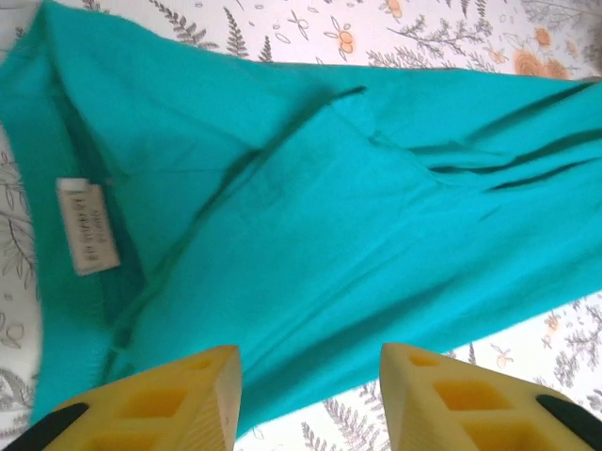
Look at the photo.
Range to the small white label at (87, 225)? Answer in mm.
156 millimeters
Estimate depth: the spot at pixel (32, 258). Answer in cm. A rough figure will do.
15 centimeters
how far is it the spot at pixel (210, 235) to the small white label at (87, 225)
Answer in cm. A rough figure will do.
5 centimeters
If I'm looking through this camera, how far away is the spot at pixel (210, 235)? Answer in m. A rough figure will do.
0.17 meters
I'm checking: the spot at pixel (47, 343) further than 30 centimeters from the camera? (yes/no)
no
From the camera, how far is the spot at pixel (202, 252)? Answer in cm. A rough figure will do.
17 centimeters
